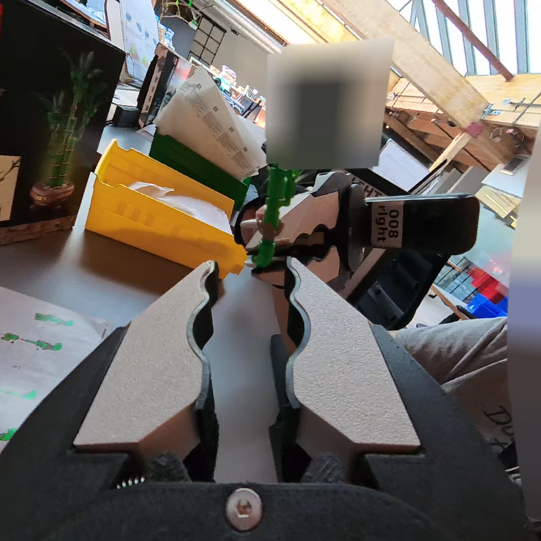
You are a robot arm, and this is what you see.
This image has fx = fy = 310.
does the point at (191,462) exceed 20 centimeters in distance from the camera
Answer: yes
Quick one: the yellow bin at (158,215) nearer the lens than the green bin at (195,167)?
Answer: yes
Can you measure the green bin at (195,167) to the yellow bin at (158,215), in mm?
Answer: roughly 387 millimeters
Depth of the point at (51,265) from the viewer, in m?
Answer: roughly 0.404 meters
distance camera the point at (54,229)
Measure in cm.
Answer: roughly 45.2 centimeters
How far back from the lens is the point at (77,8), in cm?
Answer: roughly 329.2 centimeters
